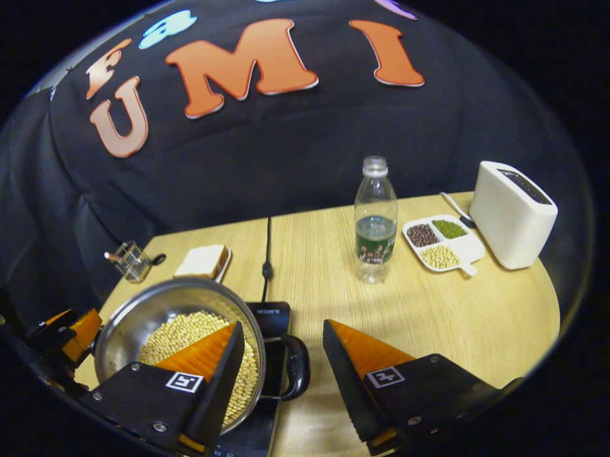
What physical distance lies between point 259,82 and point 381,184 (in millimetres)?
365

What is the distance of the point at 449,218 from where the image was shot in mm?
411

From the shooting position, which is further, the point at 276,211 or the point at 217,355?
the point at 276,211

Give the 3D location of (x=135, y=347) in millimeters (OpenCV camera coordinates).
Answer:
(-266, 221, 196)

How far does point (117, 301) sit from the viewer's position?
0.380 m

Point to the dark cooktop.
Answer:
[269,315]

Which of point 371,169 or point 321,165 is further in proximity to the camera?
point 321,165

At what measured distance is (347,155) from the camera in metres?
0.493

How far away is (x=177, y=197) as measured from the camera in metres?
0.510

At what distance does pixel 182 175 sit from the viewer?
0.463 metres

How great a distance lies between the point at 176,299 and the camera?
261 mm

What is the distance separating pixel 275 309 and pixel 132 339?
0.254m

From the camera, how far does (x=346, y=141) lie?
465 mm

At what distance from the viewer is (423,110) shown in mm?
385

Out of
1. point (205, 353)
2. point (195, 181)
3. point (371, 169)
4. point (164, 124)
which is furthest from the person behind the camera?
point (195, 181)

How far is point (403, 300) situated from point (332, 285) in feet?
0.446

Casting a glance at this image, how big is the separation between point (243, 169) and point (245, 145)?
73 mm

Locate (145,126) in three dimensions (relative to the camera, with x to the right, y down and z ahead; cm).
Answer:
(-38.4, -30.2, 34.5)
